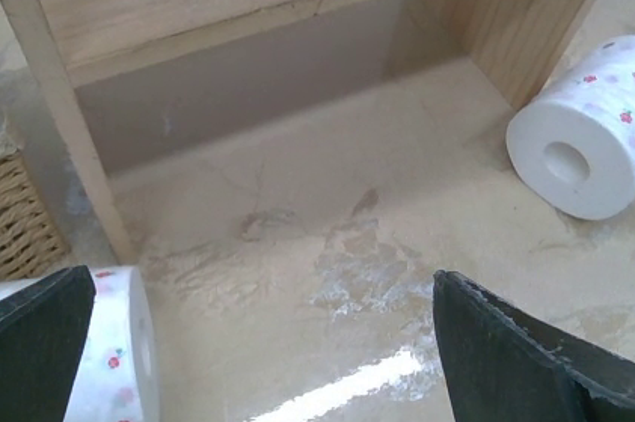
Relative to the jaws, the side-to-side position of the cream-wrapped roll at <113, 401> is 88 mm to the left.
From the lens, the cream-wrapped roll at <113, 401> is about 313 mm away.
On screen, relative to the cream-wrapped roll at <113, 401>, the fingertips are higher.
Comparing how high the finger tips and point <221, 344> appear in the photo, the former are higher.
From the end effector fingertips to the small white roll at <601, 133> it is 364 mm.
